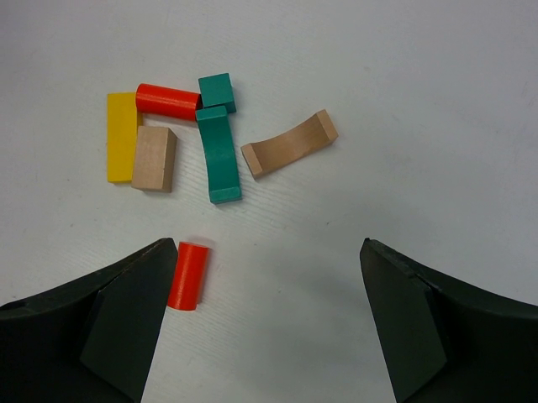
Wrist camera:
Knock the tan arch at x=290, y=143 into the tan block at x=155, y=158: which way does the tan block at x=155, y=158 go on camera, right or left?
left
To make the red cylinder at x=169, y=102's bounding box enclose the tan arch at x=290, y=143 as well, do you extend it on the left or right side?
right
Which half, bottom or top, does the red cylinder at x=169, y=102 occupy after the frame is given a three-quarter turn anticlockwise?
top
Nudging the tan block at x=155, y=158 so it sits nearer the image's vertical centre line means moving it which way, left or right?
right
